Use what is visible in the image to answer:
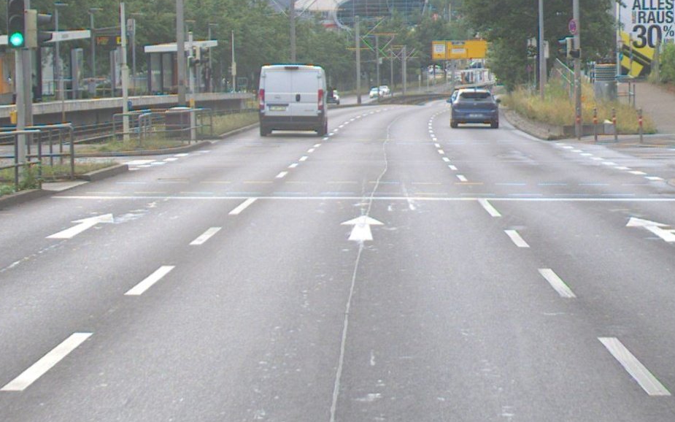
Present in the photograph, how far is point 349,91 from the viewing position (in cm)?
7750

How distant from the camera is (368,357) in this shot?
1416 centimetres

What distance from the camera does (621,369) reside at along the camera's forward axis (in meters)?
13.7

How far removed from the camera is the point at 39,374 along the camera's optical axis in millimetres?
13088

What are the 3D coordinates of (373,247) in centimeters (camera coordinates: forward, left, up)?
(2334, -34, -33)

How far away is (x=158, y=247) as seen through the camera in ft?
75.3

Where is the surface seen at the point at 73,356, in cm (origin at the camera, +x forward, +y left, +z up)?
(1405, 147, -81)

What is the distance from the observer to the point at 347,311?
16.9 meters

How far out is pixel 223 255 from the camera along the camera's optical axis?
22103 mm

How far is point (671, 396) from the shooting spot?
12.4m

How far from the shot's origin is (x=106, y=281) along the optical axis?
19206mm

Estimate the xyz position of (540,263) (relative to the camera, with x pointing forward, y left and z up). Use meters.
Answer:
(21.46, -1.74, -0.45)
